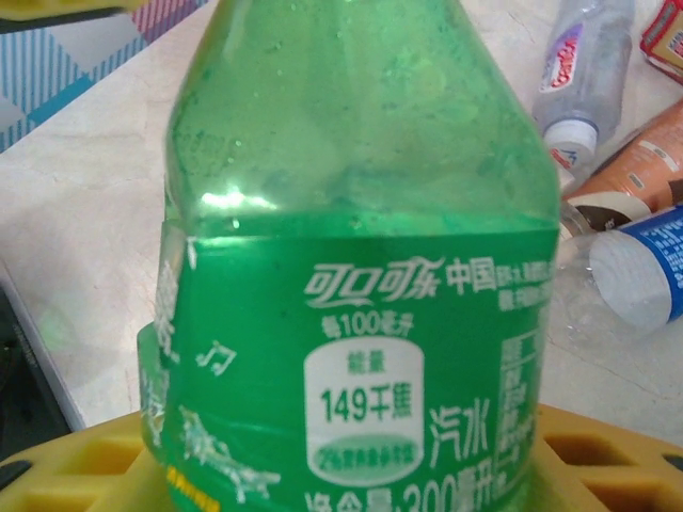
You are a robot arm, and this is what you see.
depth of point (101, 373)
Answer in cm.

30.5 cm

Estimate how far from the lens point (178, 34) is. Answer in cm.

49.6 cm

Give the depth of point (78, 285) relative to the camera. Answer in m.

0.350 m

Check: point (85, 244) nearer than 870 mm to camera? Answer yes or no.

yes

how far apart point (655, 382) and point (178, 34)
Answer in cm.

56.2 cm

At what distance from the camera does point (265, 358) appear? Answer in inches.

1.8 in

